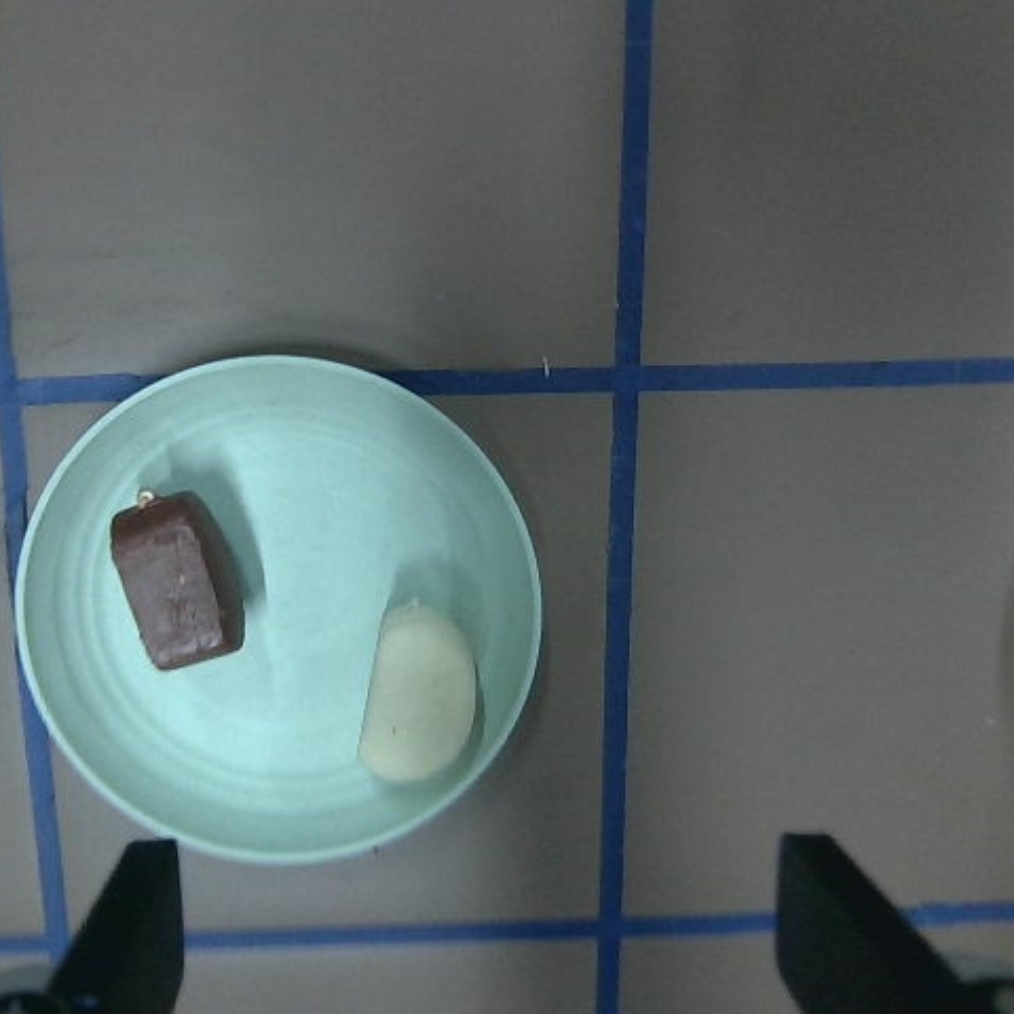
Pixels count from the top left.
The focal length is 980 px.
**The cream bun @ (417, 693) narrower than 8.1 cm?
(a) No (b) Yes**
(b) Yes

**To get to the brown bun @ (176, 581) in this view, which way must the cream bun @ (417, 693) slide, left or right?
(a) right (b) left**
(b) left

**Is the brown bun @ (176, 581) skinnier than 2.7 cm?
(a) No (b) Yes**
(a) No

